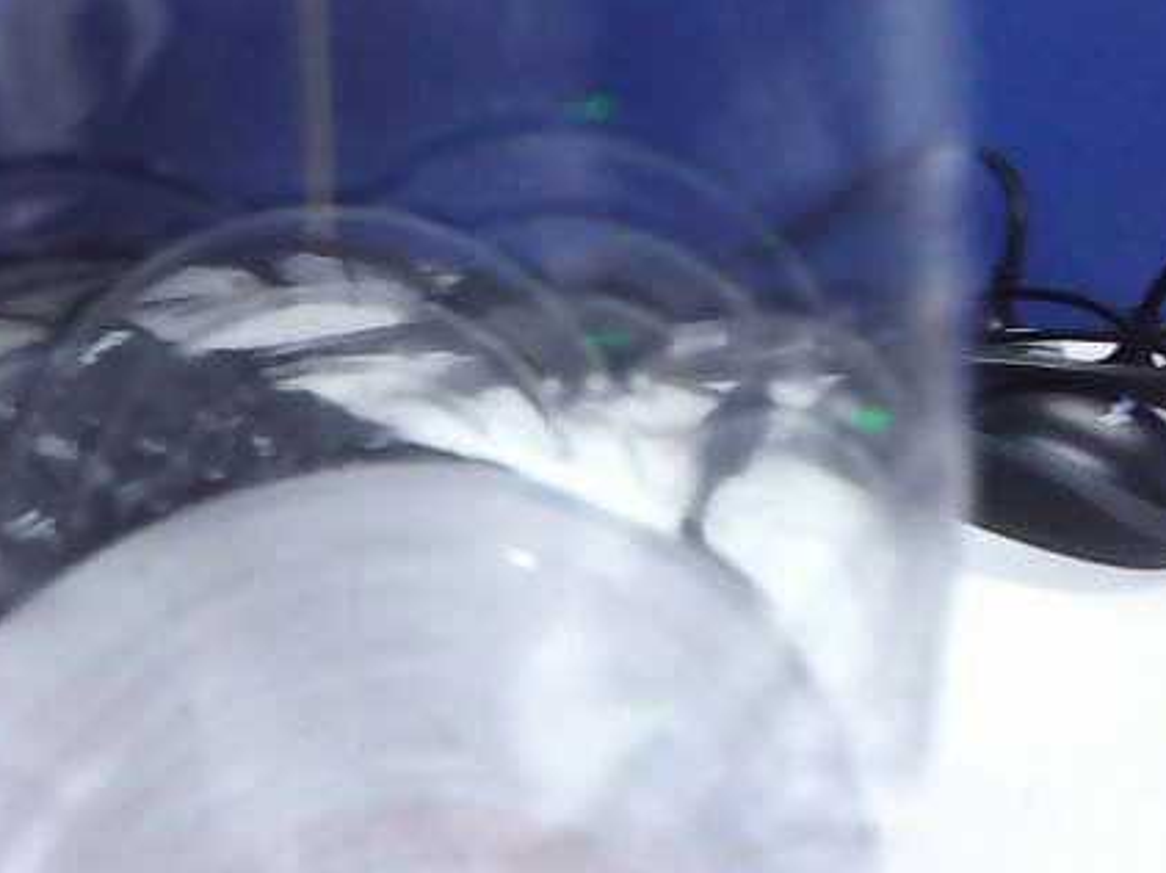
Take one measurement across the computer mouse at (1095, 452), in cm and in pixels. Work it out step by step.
Actual size ≈ 4.2 cm
Edge pixels: (1079, 557), (1105, 396)
Apparent size = √((1105 − 1079)² + (557 − 396)²) = 163 px
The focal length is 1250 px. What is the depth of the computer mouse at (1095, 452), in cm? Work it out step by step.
Distance from the camera = focal length × actual size ÷ apparent size = 1250 × 4.2 ÷ 163 = 32.2 cm
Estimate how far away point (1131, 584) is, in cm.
32.0
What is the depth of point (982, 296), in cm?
47.1
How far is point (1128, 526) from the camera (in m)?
0.305
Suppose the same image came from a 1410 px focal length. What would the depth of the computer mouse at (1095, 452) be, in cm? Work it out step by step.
Distance from the camera = focal length × actual size ÷ apparent size = 1410 × 4.2 ÷ 163 = 36.3 cm
